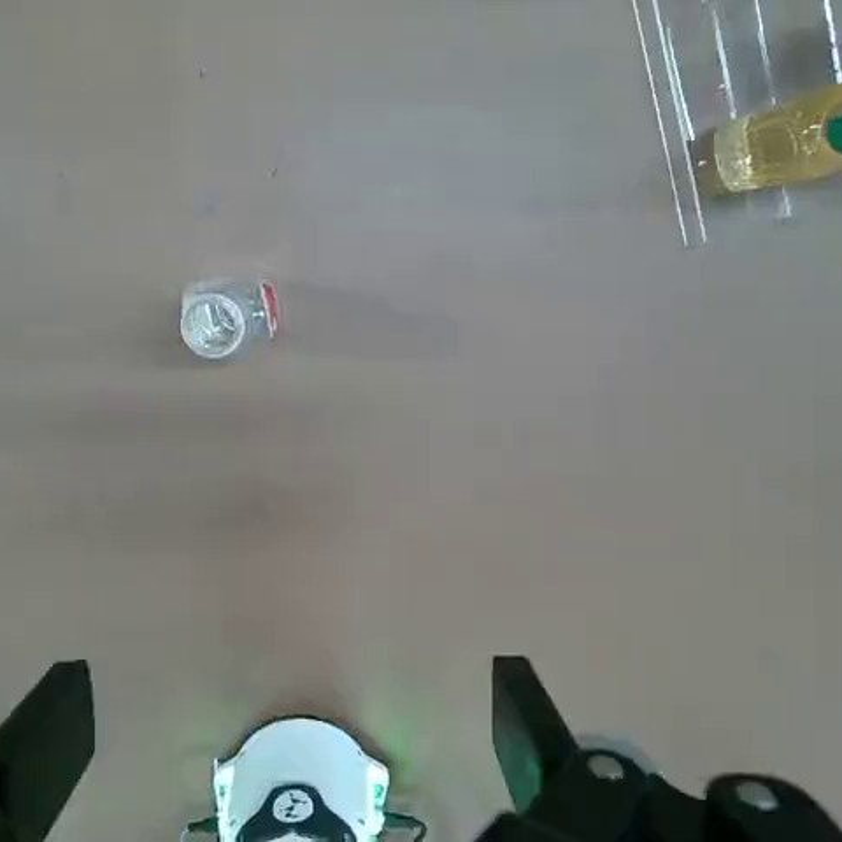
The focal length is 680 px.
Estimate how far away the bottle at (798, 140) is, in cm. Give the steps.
True span ≈ 6.2 cm
Endpoints: (786, 104), (813, 180)
Apparent span = sqrt((813 - 786)^2 + (180 - 104)^2) = 81 px
Depth = focal length * true span / apparent span = 680 * 6.2 / 81 = 52.0 cm
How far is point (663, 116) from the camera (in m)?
0.593
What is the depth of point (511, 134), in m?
0.597
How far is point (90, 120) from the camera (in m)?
0.594
